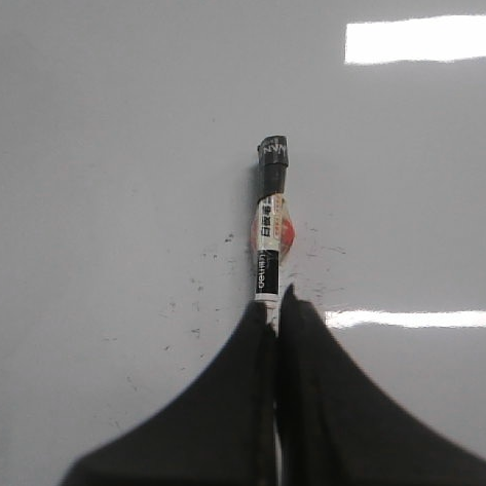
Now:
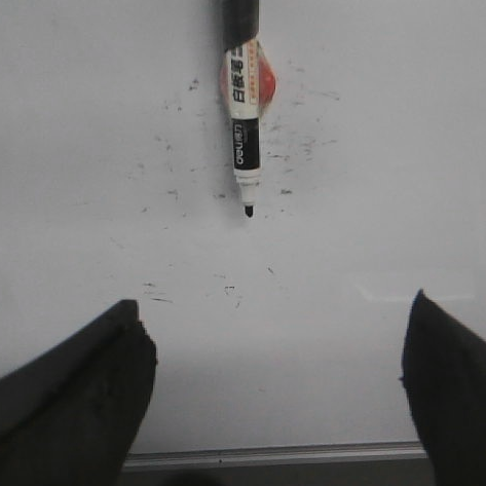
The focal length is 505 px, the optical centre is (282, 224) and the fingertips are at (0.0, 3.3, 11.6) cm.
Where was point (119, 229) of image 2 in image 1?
[138, 368]
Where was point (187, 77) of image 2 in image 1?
[225, 231]
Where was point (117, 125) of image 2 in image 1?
[161, 268]
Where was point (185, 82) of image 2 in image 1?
[222, 235]
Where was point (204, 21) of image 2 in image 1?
[244, 192]
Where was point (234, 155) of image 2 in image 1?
[257, 282]
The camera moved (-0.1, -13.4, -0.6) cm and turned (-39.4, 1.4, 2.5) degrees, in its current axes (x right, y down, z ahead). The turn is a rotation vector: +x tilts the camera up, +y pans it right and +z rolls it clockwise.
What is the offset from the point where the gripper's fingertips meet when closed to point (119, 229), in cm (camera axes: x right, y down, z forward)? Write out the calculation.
Same point in image 1: (138, 368)
Lens distortion: small
Without the rotation = (138, 368) rotated by (39.4, -1.4, -2.5) degrees = (116, 12)
Parallax in y = 12 - 229 = -217 px
Pixels from centre = 12 - 224 = -212 px
Depth = (focal length * move down - pixels from centre * move ahead) / parallax = (505 * (-13.4) - (-212) * (-0.6)) / (-217) = (-6767 - 127.2) / (-217) = -6894.2 / (-217) = 31.8 cm
Right of the camera = (x - centre x) * depth / focal length = (119 - 282) * 31.8 / 505 = -10.3 cm
Down from the camera = (y - centre y) * depth / focal length = (229 - 224) * 31.8 / 505 = 0.3 cm
Offset = (right, down, depth) - fingertips = (-10.3, 0.3, 31.8) - (0.0, 3.3, 11.6) = (-10.3, -3.0, 20.2) cm
Is that point where the fingertips would close? no
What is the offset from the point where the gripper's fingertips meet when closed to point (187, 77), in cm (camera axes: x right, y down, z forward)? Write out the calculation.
Same point in image 1: (225, 231)
Lens distortion: small
Without the rotation = (225, 231) rotated by (39.4, -1.4, -2.5) degrees = (185, -176)
Parallax in y = -176 - 77 = -253 px
Pixels from centre = -176 - 224 = -400 px
Depth = (focal length * move down - pixels from centre * move ahead) / parallax = (505 * (-13.4) - (-400) * (-0.6)) / (-253) = (-6767 - 240) / (-253) = -7007 / (-253) = 27.7 cm
Right of the camera = (x - centre x) * depth / focal length = (187 - 282) * 27.7 / 505 = -5.2 cm
Down from the camera = (y - centre y) * depth / focal length = (77 - 224) * 27.7 / 505 = -8.1 cm
Offset = (right, down, depth) - fingertips = (-5.2, -8.1, 27.7) - (0.0, 3.3, 11.6) = (-5.2, -11.4, 16.1) cm
Is that point where the fingertips would close? no
